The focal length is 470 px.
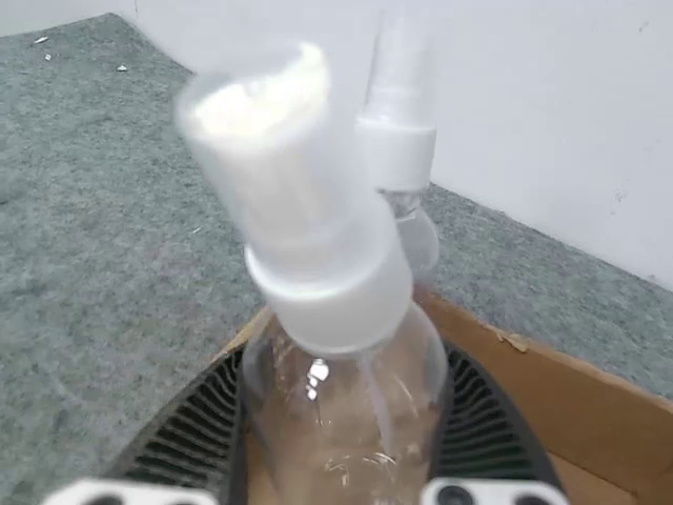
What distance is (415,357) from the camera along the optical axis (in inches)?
4.10

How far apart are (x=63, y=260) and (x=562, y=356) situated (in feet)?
0.782

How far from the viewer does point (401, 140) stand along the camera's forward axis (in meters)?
0.121

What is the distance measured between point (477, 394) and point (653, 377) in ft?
0.588

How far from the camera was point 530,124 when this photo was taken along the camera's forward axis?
0.945ft

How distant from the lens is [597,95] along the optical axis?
0.850 ft

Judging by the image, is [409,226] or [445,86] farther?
[445,86]

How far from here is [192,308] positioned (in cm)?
23.2

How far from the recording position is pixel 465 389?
0.105 meters

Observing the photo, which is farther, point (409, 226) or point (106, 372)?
point (106, 372)

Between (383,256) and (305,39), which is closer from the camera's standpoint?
(383,256)

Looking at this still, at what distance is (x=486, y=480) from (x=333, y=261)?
0.045 metres

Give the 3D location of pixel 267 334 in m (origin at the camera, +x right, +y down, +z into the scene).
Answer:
(-0.018, 0.018, 0.107)

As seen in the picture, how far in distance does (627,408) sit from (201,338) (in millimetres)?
173

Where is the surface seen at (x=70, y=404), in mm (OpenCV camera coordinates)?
(-108, 59, 187)

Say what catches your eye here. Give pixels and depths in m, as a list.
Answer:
- tilted capped bottle [337, 317]: 0.085 m

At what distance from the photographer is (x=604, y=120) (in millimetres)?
263

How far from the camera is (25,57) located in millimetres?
421
